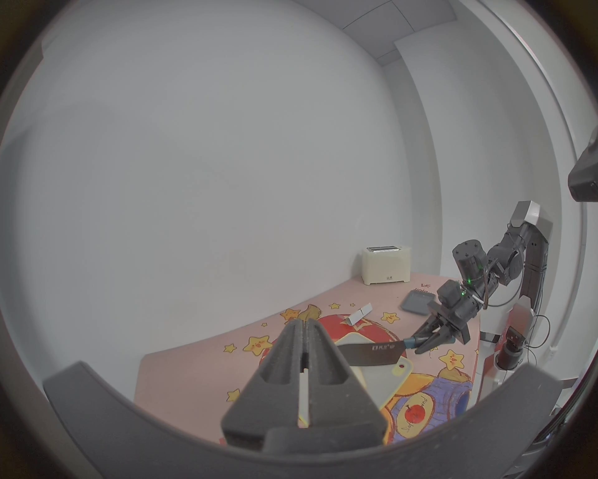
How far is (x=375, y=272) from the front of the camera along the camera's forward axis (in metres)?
0.653
